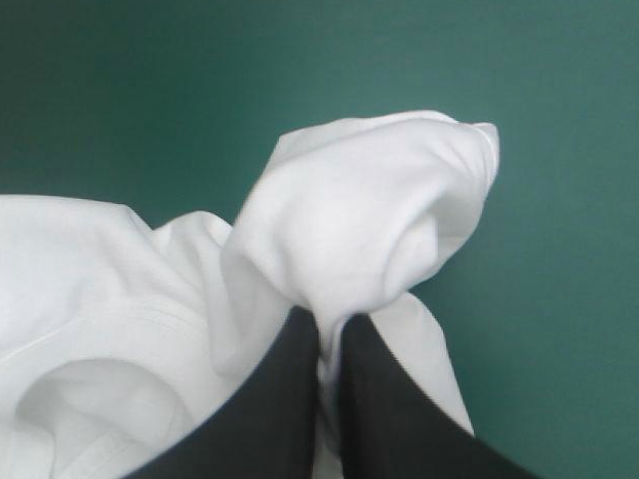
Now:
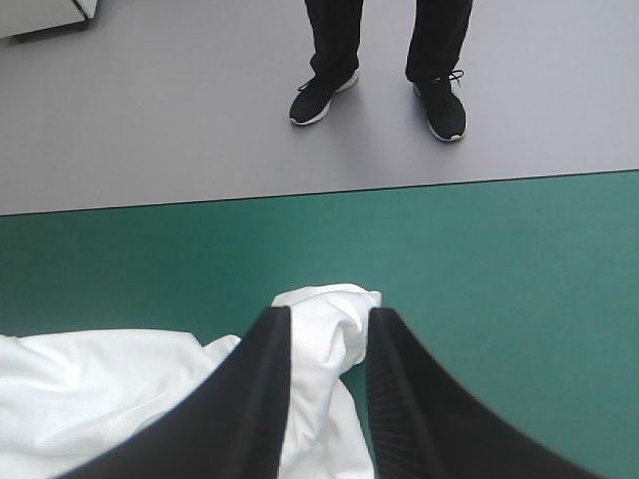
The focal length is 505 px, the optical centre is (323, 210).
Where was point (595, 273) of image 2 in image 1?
out of view
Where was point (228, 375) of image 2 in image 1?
on the gripper
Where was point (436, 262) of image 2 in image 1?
[595, 69]
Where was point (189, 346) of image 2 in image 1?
[122, 230]
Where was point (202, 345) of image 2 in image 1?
[150, 228]
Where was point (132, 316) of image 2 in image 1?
[22, 170]
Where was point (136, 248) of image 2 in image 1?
[19, 46]
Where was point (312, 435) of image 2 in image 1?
hidden
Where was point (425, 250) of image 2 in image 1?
[572, 47]
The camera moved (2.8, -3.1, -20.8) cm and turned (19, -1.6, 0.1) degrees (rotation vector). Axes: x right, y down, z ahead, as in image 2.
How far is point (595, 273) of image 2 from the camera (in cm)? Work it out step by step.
Same point in image 1: out of view, so can't triangulate
Depth by eye ≈ 40.9 cm
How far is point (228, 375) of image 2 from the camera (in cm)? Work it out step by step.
Same point in image 1: it moves with the camera, so can't triangulate
Depth by eye ≈ 8.7 cm
